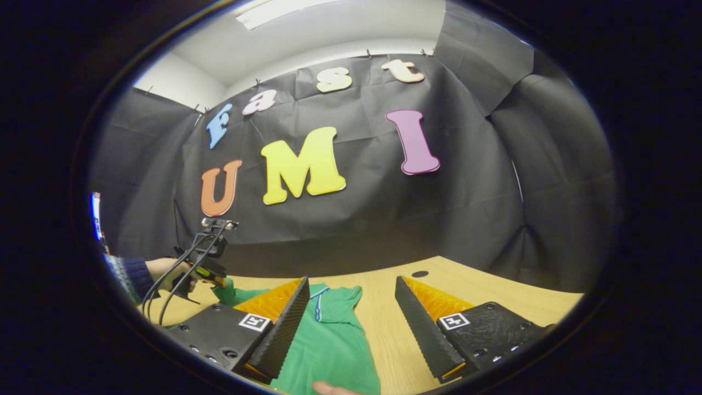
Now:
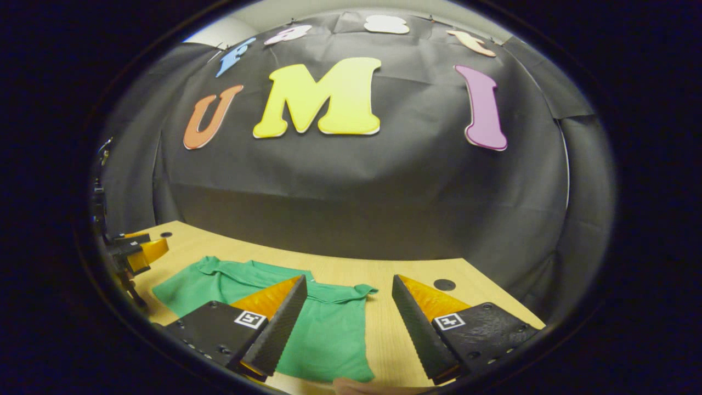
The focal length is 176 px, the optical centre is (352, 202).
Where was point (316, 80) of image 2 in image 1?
[296, 155]
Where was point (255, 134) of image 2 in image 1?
[266, 202]
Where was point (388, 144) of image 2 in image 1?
[353, 193]
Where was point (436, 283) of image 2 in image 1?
[414, 274]
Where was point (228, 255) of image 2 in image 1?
[265, 287]
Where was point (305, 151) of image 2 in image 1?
[303, 208]
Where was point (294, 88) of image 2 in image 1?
[283, 163]
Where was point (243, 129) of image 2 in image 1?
[254, 198]
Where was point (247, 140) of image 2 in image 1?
[260, 206]
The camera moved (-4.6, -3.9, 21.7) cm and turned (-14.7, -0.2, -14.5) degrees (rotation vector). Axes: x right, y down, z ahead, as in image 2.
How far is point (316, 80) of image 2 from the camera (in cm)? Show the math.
In image 1: (296, 155)
Lens distortion: too large to triangulate
Depth by eye ≈ 38.6 cm
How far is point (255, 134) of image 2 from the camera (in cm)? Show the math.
In image 1: (266, 202)
Lens distortion: too large to triangulate
Depth by eye ≈ 40.5 cm
